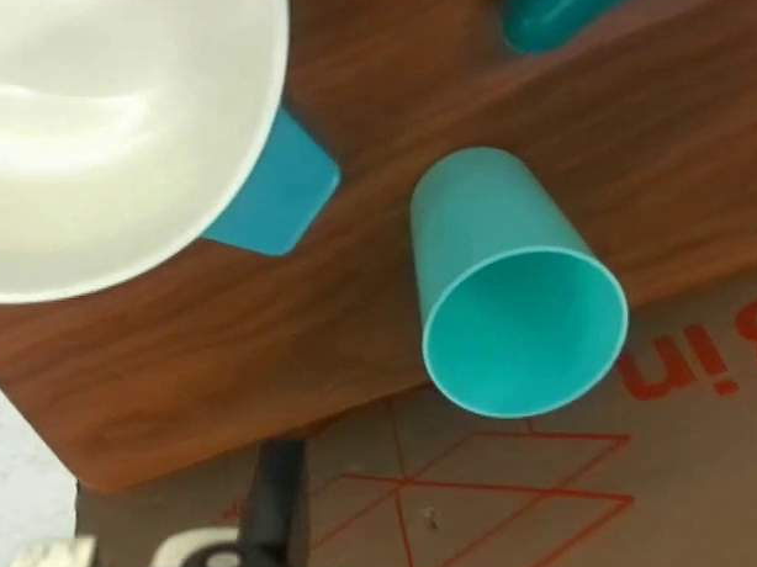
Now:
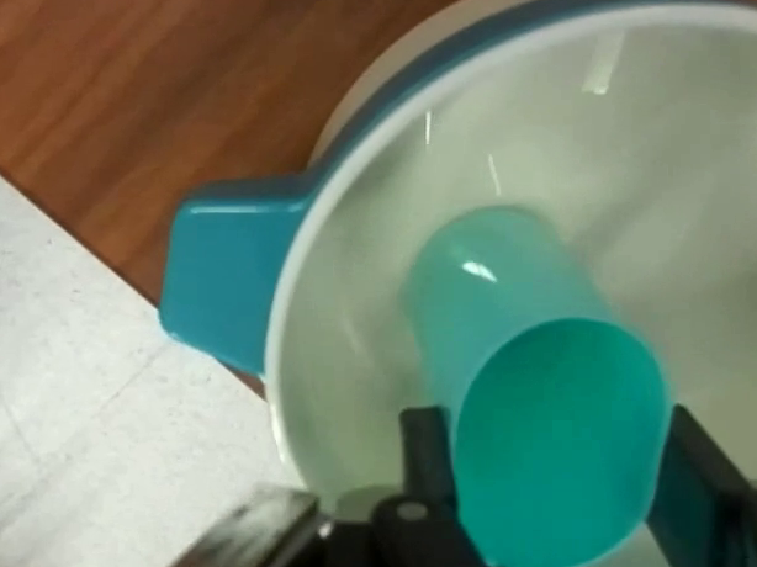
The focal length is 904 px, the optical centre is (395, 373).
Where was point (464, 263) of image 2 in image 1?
out of view
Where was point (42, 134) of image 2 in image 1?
out of view
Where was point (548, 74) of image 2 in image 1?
out of view
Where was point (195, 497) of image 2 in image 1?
out of view
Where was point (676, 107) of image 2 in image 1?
out of view
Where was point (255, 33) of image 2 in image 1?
out of view
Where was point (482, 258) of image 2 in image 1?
out of view
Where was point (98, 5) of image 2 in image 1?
out of view
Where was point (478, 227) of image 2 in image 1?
out of view
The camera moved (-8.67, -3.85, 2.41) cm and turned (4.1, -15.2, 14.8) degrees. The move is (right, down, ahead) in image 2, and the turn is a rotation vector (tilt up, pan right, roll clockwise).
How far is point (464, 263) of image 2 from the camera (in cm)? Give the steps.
Match in image 1: out of view, so can't triangulate
Depth by eye ≈ 18.9 cm
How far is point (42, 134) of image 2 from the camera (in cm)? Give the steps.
Match in image 1: out of view, so can't triangulate
Depth by eye ≈ 19.7 cm
